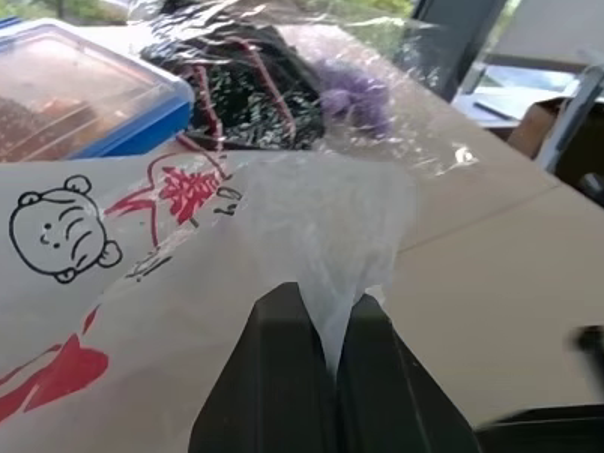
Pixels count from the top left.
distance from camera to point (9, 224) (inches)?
5.3 in
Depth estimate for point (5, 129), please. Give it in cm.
30.8 cm
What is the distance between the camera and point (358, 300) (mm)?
83 mm
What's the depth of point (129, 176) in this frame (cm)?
14.4 cm
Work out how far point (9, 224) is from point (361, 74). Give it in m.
0.495 m
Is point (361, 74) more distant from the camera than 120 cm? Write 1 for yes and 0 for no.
0
